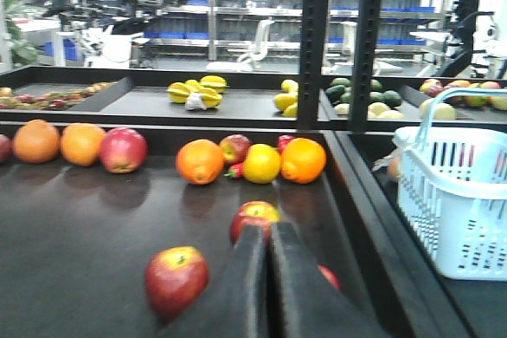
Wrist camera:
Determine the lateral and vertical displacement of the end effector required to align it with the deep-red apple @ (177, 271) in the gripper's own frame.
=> left by 9.3 centimeters / down by 22.9 centimeters
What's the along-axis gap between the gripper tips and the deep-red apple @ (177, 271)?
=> approximately 29.0 centimeters
